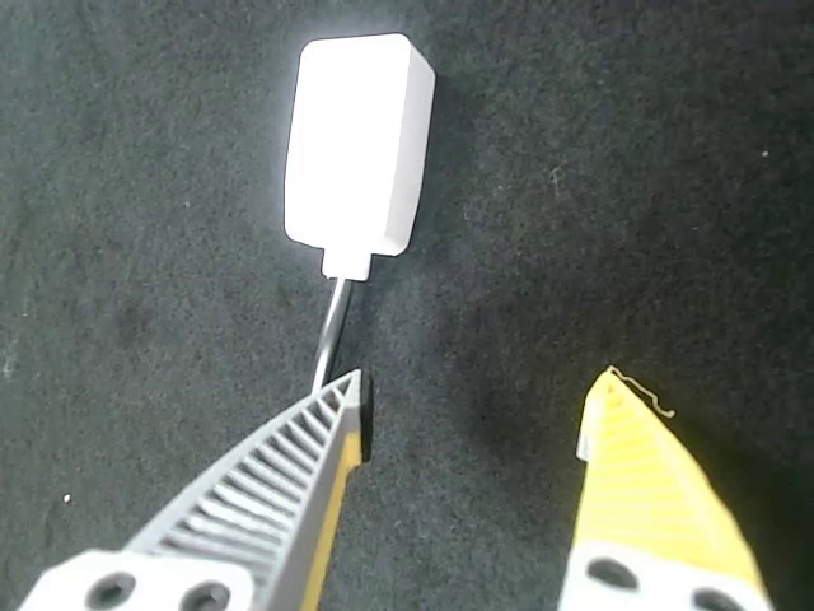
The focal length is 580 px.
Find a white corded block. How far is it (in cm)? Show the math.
Location: (363, 101)
Opposite edges: (340, 277), (371, 35)
Span in the image = sqrt((371 - 340)^2 + (277 - 35)^2) = 244 px
Real span ≈ 5.8 cm
Depth = focal length * real span / span in the image = 580 * 5.8 / 244 = 13.8 cm
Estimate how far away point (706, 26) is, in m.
0.127
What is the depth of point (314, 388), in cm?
15.5
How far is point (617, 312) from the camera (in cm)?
13.0
